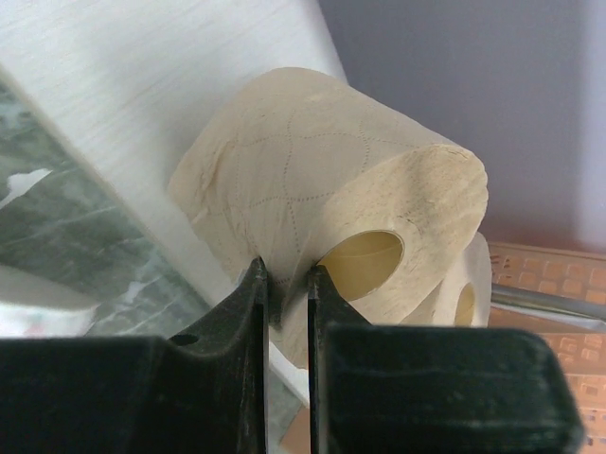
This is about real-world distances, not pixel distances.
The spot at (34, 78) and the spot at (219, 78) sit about 93 mm from each other.
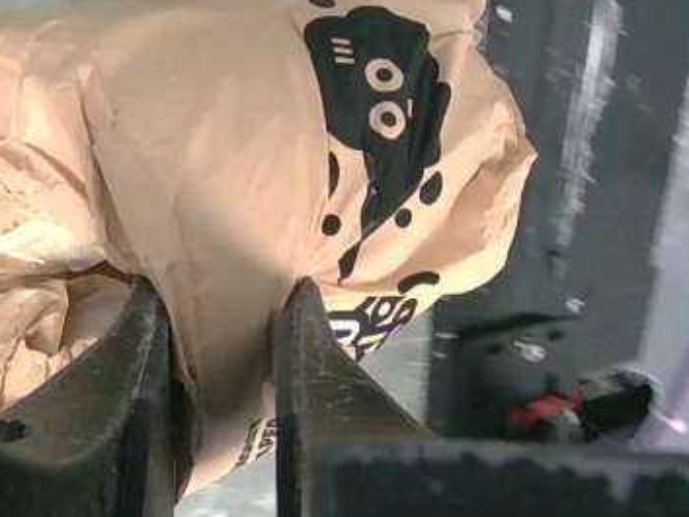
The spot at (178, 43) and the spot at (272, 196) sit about 31 mm from each other.
